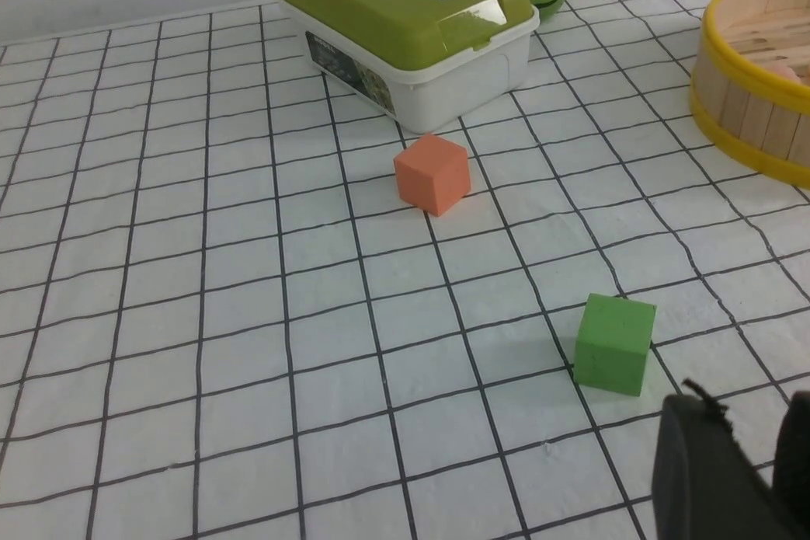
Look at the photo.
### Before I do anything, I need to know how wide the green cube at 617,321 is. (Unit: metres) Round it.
about 0.03 metres

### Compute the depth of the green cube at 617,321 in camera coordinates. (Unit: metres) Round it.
about 0.35 metres

